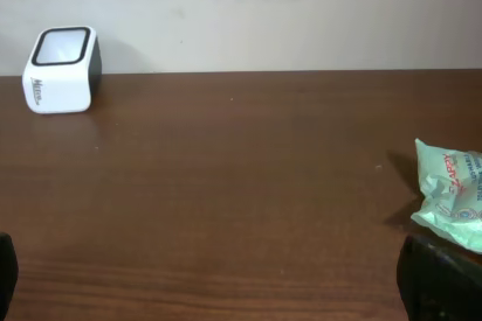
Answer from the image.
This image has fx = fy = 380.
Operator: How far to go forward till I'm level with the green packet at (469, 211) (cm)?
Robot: 16 centimeters
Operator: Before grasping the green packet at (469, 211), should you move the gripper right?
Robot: yes
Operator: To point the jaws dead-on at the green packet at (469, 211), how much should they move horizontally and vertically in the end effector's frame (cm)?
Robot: right 20 centimeters, down 12 centimeters
